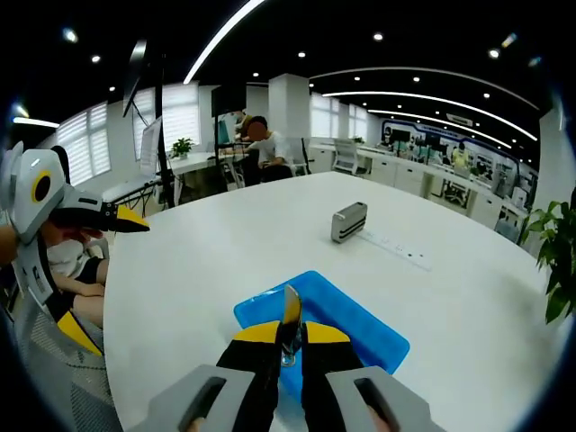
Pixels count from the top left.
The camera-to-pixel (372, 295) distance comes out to 273 mm.
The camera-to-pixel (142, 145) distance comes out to 645 mm.
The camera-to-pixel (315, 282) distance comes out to 246 mm.
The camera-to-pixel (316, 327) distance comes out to 94 mm.
